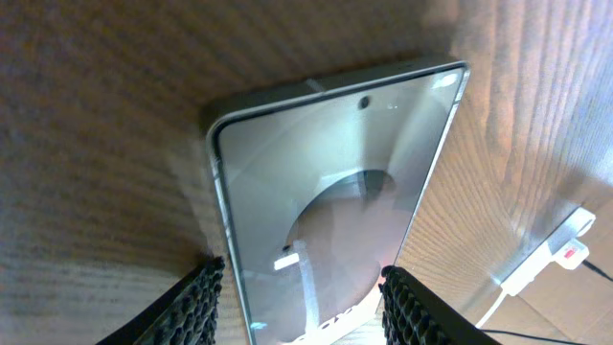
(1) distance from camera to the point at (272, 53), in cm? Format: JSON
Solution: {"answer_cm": 6.8}
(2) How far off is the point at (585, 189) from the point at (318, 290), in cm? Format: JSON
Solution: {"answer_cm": 56.2}
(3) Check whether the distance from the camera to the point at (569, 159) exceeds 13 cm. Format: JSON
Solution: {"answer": true}
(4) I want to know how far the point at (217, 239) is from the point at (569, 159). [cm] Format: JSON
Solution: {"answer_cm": 34.7}
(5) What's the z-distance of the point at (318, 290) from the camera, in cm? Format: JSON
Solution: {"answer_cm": 12.9}
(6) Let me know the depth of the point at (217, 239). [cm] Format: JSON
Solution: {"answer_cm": 9.2}
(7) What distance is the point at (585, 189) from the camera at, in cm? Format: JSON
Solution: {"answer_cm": 48.6}
